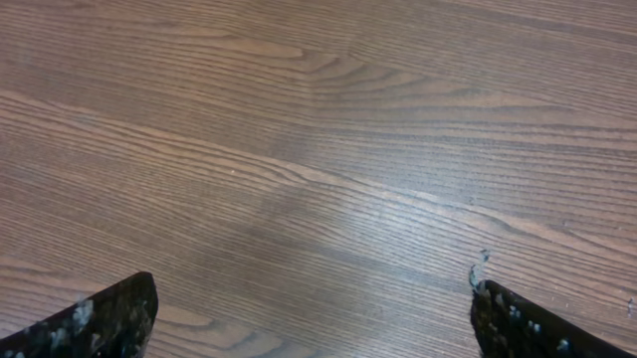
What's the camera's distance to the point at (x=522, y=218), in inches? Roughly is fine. 12 inches.
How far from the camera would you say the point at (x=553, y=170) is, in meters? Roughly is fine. 0.31 meters.
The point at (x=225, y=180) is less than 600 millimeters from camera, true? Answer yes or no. Yes.
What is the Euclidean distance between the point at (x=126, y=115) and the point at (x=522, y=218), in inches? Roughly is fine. 16 inches.
